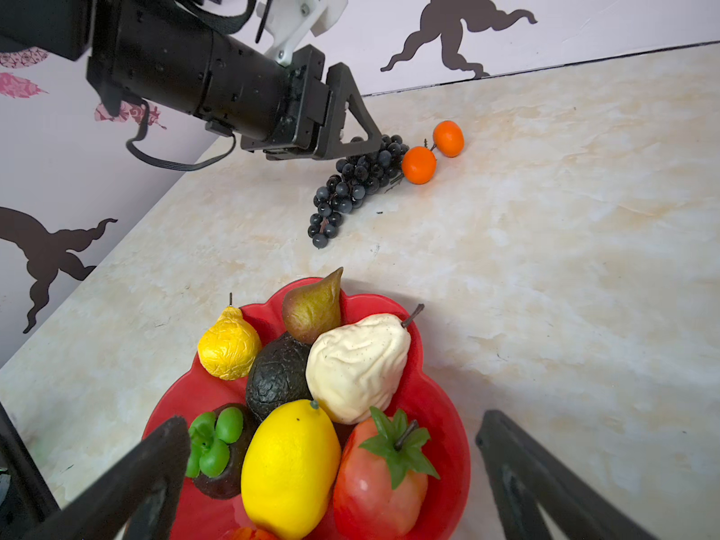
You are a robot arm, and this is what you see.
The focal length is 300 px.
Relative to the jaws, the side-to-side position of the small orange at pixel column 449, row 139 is 14.0 cm to the right.
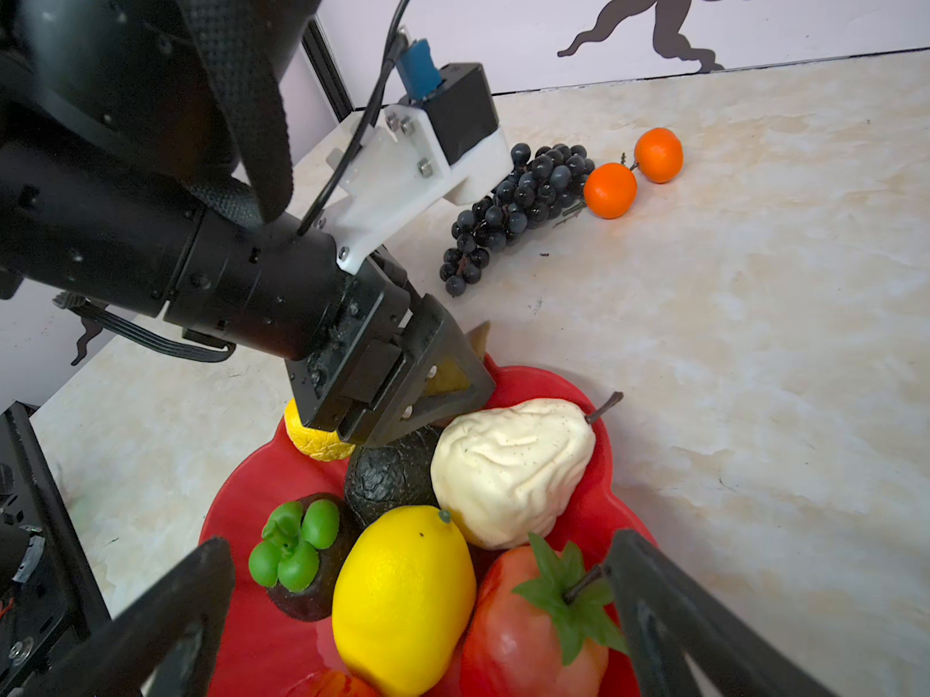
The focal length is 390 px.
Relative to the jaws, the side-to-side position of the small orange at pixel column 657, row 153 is 20.0 cm to the right.
